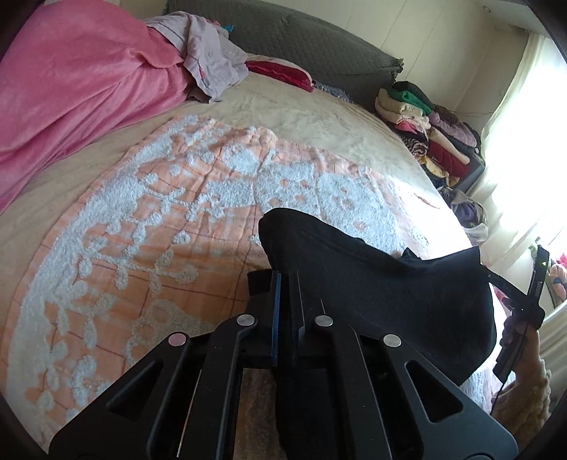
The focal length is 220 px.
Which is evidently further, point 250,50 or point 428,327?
point 250,50

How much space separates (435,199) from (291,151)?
590mm

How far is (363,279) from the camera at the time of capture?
182 mm

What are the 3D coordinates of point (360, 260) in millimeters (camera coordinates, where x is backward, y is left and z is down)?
(-192, -72, 32)

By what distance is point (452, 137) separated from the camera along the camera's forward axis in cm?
127.2

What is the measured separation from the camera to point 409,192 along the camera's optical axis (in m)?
0.591

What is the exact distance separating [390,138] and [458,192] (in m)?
0.843

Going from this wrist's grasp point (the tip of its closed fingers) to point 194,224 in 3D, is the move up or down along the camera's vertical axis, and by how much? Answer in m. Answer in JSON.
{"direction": "up", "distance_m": 0.036}

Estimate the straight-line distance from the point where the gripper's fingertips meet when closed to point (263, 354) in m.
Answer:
0.071

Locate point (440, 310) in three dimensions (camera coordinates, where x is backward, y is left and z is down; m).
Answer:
(-0.176, -0.168, 0.091)

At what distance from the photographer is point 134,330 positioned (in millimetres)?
135

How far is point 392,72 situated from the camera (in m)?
1.388

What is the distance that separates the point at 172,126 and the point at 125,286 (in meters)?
0.337

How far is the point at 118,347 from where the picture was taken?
11.9 centimetres

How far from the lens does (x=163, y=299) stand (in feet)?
0.537

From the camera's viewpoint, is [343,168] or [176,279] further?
[343,168]

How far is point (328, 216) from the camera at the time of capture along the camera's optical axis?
1.090 ft

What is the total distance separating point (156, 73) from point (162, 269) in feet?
1.406

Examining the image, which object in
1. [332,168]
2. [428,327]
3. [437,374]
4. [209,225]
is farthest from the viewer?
[332,168]

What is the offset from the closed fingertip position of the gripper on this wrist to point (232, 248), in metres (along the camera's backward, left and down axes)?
(-0.097, 0.053, -0.010)

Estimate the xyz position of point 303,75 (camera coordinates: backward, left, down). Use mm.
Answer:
(-1122, -126, -939)

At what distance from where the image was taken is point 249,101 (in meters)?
0.621

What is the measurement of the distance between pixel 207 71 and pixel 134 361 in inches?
27.46

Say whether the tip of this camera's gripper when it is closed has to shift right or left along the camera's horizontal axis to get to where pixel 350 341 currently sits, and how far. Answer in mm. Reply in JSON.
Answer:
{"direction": "right", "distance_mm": 22}

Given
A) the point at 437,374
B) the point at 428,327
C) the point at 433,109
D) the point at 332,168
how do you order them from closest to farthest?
1. the point at 437,374
2. the point at 428,327
3. the point at 332,168
4. the point at 433,109

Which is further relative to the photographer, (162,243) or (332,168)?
(332,168)

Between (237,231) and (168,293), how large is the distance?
0.353ft
